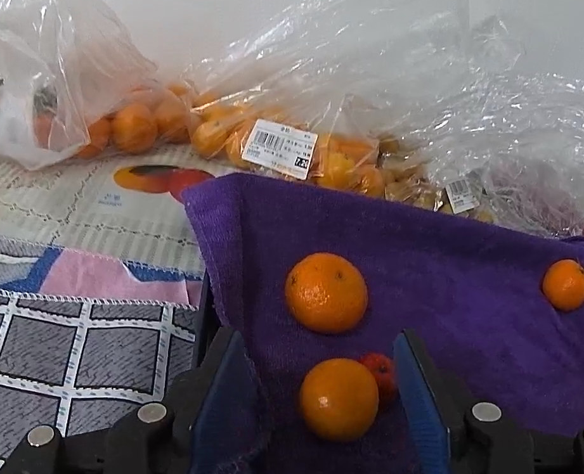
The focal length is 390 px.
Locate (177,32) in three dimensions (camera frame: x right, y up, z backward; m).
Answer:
(-0.113, 0.197, -0.330)

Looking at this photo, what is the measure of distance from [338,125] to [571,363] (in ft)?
0.842

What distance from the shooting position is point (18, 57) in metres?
0.154

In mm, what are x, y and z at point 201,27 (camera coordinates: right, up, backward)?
(-90, 200, -329)

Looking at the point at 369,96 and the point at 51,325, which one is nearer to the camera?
the point at 51,325

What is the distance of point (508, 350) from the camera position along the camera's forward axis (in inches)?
8.36

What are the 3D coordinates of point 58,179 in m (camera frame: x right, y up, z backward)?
(-0.169, 0.041, -0.244)

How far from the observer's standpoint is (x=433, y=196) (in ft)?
0.991

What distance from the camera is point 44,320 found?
0.159 metres

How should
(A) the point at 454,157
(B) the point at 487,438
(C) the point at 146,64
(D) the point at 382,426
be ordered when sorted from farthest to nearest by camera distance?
(A) the point at 454,157 > (C) the point at 146,64 > (D) the point at 382,426 > (B) the point at 487,438

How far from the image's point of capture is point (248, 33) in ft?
1.102

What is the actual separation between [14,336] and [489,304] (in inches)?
11.30

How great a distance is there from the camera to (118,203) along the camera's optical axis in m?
0.241

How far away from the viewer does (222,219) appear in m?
0.197

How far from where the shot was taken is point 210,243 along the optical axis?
0.180 meters

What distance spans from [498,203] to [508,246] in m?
0.052

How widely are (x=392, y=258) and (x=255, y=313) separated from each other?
0.108 meters

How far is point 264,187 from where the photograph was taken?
9.20 inches

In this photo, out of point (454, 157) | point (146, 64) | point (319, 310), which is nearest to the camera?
point (319, 310)

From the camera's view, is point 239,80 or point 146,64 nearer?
point 146,64

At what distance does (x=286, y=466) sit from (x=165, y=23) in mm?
372

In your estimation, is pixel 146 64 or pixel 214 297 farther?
pixel 146 64

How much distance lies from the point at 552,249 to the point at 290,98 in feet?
0.836
